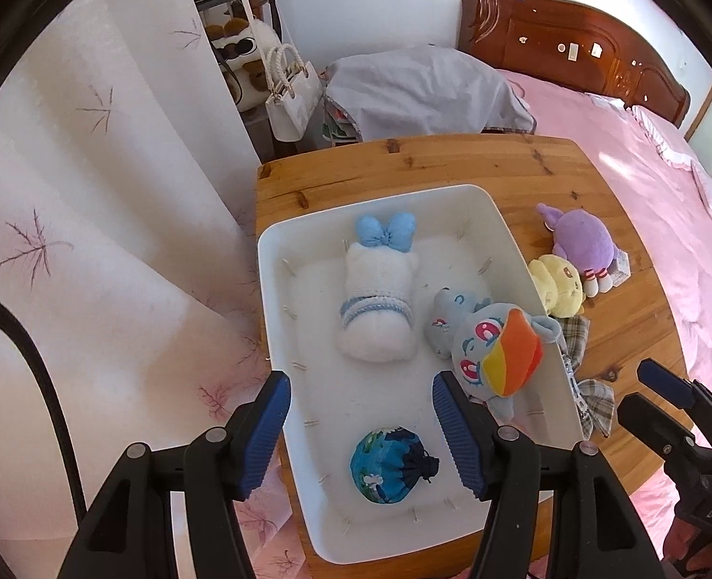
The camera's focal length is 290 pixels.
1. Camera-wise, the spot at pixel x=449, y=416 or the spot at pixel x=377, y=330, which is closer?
spot at pixel x=449, y=416
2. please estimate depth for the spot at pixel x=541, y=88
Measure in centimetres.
57.2
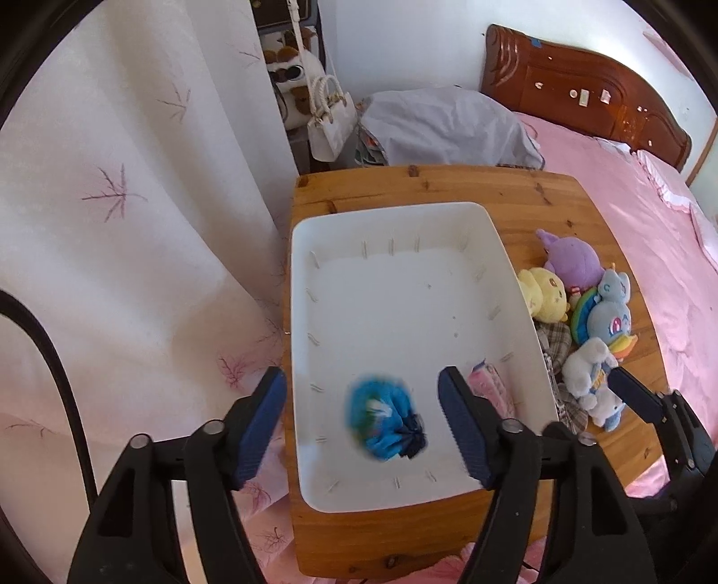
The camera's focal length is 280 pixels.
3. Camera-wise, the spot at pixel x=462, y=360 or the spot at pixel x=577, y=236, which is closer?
spot at pixel x=462, y=360
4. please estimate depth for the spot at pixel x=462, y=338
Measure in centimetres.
29.4
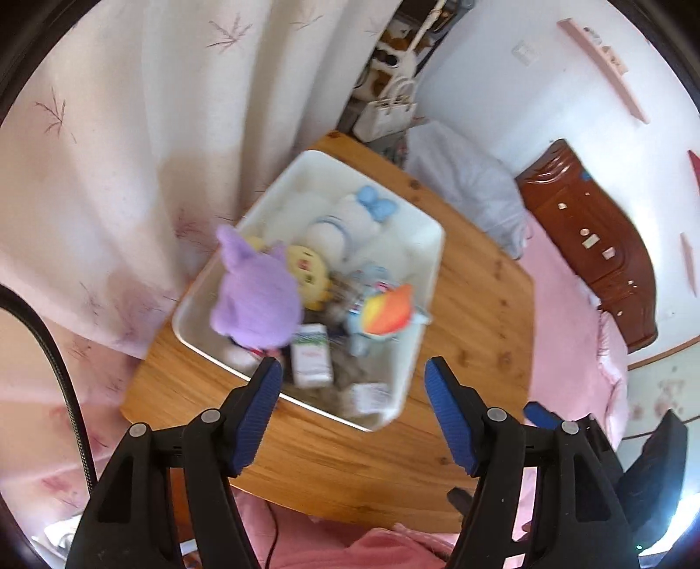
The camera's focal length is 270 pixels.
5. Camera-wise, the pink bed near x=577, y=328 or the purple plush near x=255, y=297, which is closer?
purple plush
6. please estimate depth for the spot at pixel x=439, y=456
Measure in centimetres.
35.5
